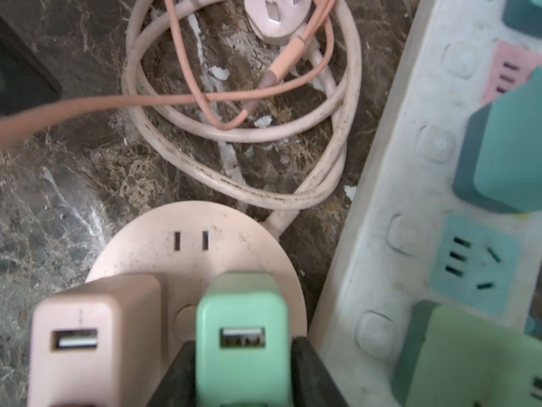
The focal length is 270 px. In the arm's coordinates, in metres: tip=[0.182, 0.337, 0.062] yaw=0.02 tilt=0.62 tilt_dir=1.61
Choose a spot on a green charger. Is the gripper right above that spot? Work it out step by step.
Green charger: pixel (242, 329)
Going straight down, the gripper lands at: (242, 353)
Error right in the picture: about 0.000 m
Error up in the picture: about 0.013 m
Picture right, in the arm's axes = (cos(yaw), sin(yaw)) = (cos(0.02), sin(0.02)) = (1.000, 0.020)
Picture up, in the arm's axes = (-sin(yaw), cos(yaw)) = (-0.020, 1.000)
Move = error right * picture right + error up * picture up = 0.000 * (1.000, 0.020) + 0.013 * (-0.020, 1.000) = (0.000, 0.013) m
New position = tip + move = (0.182, 0.337) + (0.000, 0.013) = (0.182, 0.350) m
Distance to move = sqrt(0.000^2 + 0.013^2) = 0.013 m
Lined up (within 0.02 m)? 0.013 < 0.02, so yes
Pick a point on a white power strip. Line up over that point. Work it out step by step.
White power strip: pixel (405, 204)
Going straight down, the gripper lands at: (242, 353)
Error right in the picture: about 0.072 m
Error up in the picture: about 0.051 m
Picture right, in the arm's axes = (cos(yaw), sin(yaw)) = (cos(0.02), sin(0.02)) = (1.000, 0.020)
Picture up, in the arm's axes = (-sin(yaw), cos(yaw)) = (-0.020, 1.000)
Move = error right * picture right + error up * picture up = 0.072 * (1.000, 0.020) + 0.051 * (-0.020, 1.000) = (0.071, 0.052) m
New position = tip + move = (0.182, 0.337) + (0.071, 0.052) = (0.253, 0.389) m
Distance to move = sqrt(0.071^2 + 0.052^2) = 0.088 m
Lined up before moving (within 0.02 m)? 0.088 >= 0.02, so no
